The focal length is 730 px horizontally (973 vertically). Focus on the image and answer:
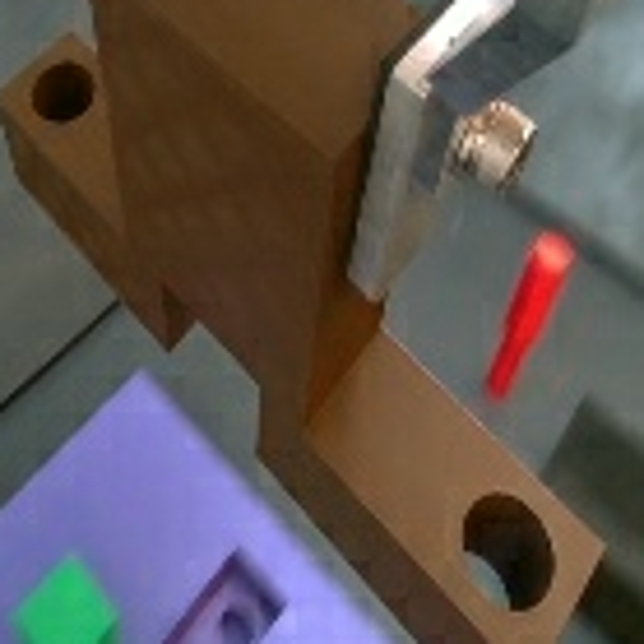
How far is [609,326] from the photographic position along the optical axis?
0.586 meters

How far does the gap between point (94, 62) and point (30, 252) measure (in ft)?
0.872

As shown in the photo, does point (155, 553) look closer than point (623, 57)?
Yes

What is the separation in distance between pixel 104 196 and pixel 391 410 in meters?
0.092

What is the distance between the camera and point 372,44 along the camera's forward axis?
0.128 metres

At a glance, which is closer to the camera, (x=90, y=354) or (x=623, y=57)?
(x=90, y=354)

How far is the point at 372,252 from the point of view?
13.3 centimetres

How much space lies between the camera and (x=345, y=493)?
0.178m

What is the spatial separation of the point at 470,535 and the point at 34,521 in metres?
0.253

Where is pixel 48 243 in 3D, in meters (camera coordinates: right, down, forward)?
(-0.184, -0.040, 0.468)

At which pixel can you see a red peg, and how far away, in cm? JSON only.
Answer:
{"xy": [530, 312], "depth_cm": 47.8}

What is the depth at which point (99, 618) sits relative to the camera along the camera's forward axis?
0.291 m

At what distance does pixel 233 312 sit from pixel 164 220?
0.024 meters

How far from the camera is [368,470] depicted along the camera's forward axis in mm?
177

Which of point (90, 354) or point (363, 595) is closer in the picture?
point (363, 595)

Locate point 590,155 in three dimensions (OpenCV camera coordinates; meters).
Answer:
(0.216, -0.103, 0.624)

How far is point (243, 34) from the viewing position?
0.126 meters

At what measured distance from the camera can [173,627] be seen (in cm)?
35.2
